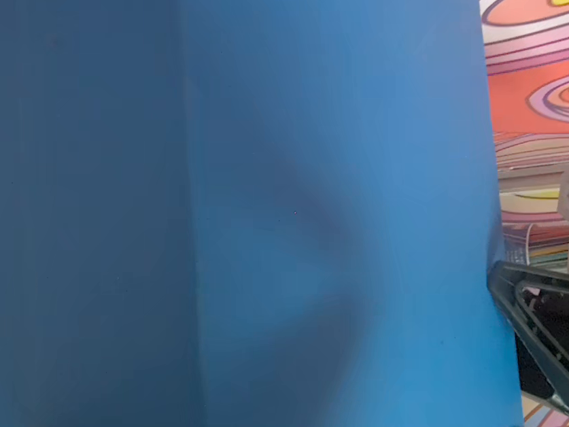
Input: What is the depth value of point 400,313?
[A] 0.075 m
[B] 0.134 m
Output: [B] 0.134 m
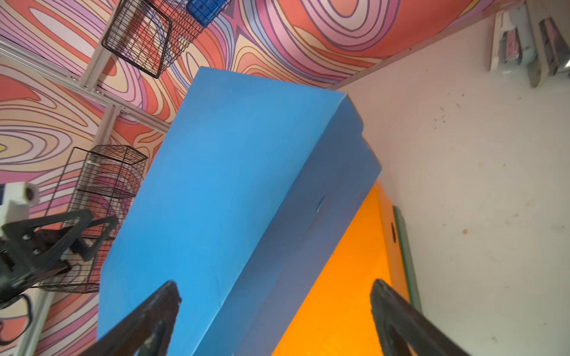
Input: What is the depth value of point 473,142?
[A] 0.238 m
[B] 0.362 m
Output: [B] 0.362 m
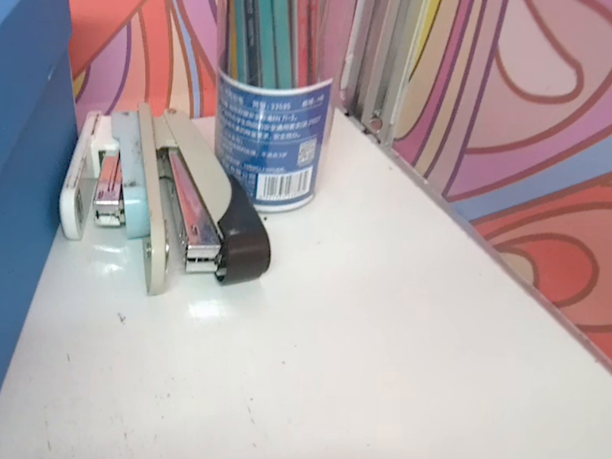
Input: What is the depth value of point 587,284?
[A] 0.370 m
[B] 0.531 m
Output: [A] 0.370 m
